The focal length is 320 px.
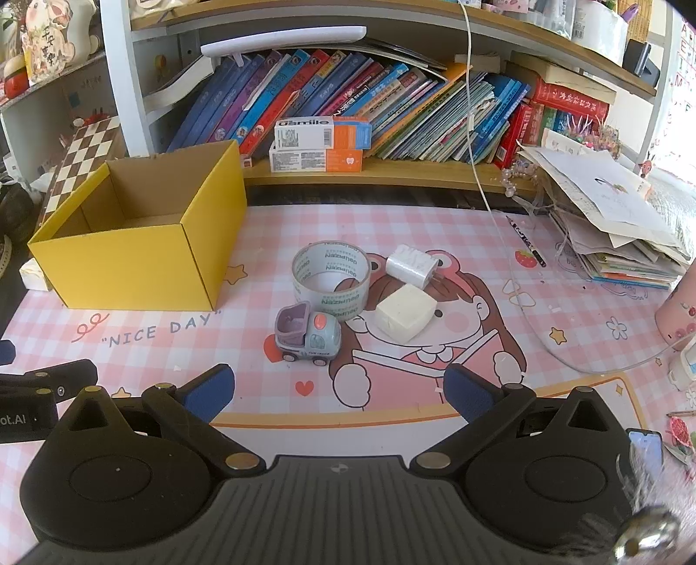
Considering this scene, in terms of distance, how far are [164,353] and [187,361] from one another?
3.1 centimetres

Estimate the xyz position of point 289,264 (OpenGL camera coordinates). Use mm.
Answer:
(-59, 31, -396)

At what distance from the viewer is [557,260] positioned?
41.3 centimetres

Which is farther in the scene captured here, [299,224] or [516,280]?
[299,224]

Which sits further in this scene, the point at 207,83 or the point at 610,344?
the point at 207,83

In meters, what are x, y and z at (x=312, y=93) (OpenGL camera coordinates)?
(-0.039, 0.310, -0.445)

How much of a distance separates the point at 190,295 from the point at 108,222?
0.263 metres

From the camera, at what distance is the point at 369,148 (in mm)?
461

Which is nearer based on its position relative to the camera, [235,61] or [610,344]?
[610,344]

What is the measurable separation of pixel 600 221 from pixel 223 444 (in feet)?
1.342

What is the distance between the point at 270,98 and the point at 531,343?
504mm

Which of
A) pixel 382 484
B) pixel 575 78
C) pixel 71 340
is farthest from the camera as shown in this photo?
pixel 575 78

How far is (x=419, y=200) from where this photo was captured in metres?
0.638

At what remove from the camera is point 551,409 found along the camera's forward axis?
0.072 meters

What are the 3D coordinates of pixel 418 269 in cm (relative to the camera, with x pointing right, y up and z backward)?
(9.1, 2.2, -35.3)

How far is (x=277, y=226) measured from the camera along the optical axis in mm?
450

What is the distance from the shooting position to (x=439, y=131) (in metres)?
0.486

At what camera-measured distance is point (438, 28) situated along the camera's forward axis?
1.530ft

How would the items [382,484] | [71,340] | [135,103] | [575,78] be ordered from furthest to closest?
[575,78] → [135,103] → [71,340] → [382,484]

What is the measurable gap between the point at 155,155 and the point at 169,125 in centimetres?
12.9

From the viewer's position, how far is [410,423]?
25.8 cm

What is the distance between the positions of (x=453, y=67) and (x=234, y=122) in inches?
15.11

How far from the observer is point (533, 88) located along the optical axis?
430 mm
